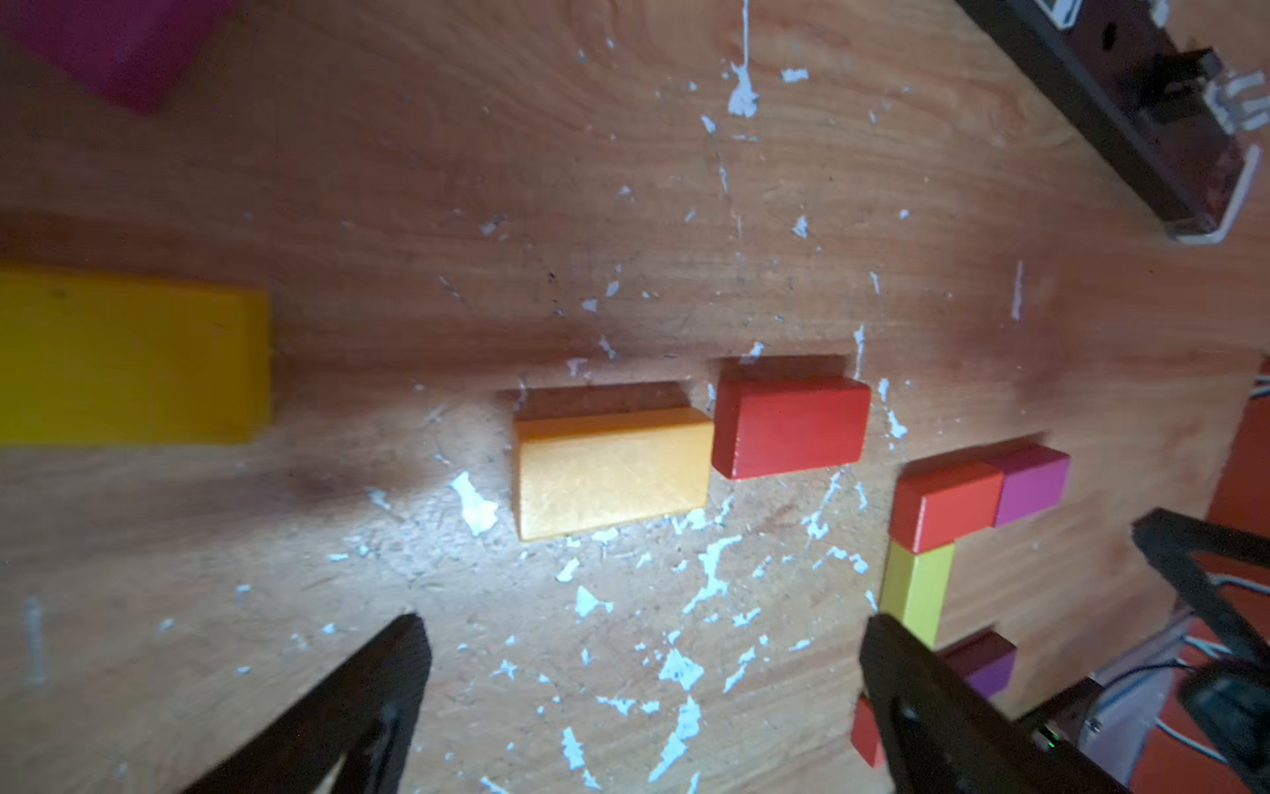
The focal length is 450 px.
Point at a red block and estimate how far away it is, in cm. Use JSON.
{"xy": [792, 427], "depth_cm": 15.4}
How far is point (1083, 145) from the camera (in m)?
0.207
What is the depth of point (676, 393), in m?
0.149
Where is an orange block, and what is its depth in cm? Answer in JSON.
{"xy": [612, 470], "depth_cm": 12.8}
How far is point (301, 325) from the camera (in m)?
0.104
